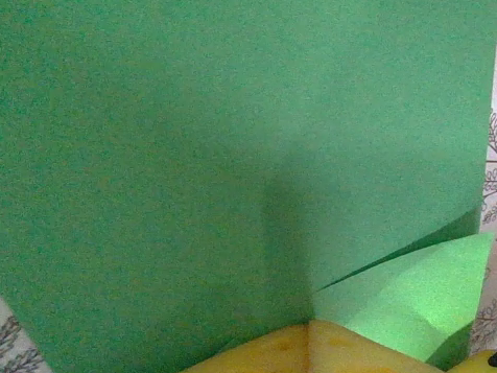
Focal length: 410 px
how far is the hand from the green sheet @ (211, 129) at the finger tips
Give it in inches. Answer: 2.2 inches.
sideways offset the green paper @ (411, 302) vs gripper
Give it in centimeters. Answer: 2.8 centimeters to the right.
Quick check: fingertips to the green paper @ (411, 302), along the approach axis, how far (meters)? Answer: 0.015 meters.
